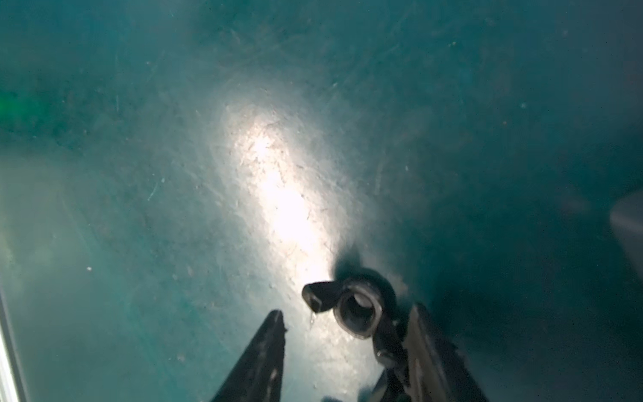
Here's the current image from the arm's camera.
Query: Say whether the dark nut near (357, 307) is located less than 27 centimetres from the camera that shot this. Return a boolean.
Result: True
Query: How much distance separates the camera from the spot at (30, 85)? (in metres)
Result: ~0.178 metres.
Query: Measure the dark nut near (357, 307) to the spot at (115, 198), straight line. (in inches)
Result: ~5.5 inches.
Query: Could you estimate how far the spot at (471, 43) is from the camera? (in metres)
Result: ~0.093 metres.
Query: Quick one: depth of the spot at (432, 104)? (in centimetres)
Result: ~9.9 centimetres.
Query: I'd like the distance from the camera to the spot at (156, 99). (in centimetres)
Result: ~14.4 centimetres.
